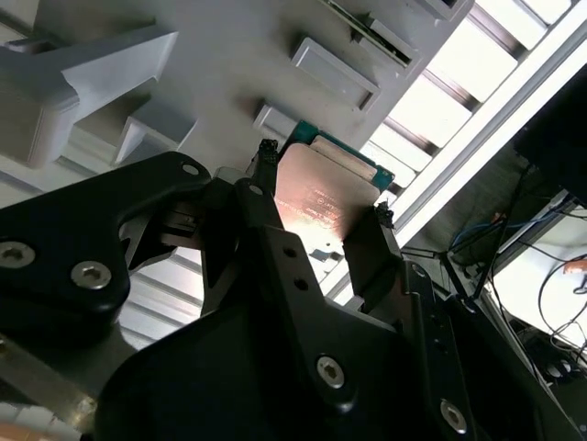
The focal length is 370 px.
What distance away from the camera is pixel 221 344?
0.07 meters

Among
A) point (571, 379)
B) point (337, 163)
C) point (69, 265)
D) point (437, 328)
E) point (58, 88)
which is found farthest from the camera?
point (571, 379)

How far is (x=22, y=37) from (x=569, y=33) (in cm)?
34.6

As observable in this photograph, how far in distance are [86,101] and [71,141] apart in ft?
0.47

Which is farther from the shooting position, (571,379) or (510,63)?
(571,379)

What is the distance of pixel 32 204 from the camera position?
0.231 ft

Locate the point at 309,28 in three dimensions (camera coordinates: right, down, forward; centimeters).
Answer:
(1.1, -11.6, 21.9)

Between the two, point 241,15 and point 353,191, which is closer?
point 353,191

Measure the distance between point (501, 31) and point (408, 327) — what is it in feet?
0.73

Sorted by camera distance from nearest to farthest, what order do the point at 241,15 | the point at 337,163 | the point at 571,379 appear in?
the point at 337,163 → the point at 241,15 → the point at 571,379

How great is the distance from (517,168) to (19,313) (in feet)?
4.61

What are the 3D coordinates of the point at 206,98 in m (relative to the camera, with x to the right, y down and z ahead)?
(-0.057, -0.081, 0.244)

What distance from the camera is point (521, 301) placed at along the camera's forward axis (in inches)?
52.50

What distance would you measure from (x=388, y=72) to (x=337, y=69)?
0.04 metres

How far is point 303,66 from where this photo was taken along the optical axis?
0.22 meters

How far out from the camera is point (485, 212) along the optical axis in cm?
130.4

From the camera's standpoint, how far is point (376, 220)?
0.14 meters

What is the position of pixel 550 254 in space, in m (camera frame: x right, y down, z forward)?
(0.866, 0.117, 1.204)

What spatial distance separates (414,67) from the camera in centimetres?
23.0

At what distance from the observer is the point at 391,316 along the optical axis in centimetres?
10.3

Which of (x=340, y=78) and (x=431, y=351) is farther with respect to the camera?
(x=340, y=78)

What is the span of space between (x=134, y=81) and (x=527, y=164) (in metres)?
1.32

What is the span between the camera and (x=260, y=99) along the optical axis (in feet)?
0.80
